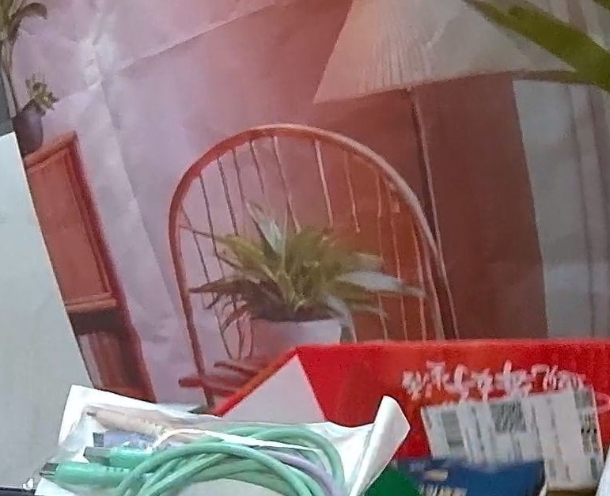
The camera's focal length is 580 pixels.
| which nearer the red box at column 504, row 364 or the spot at pixel column 81, row 324 | the red box at column 504, row 364 |
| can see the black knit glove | false |
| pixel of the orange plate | not in the image |
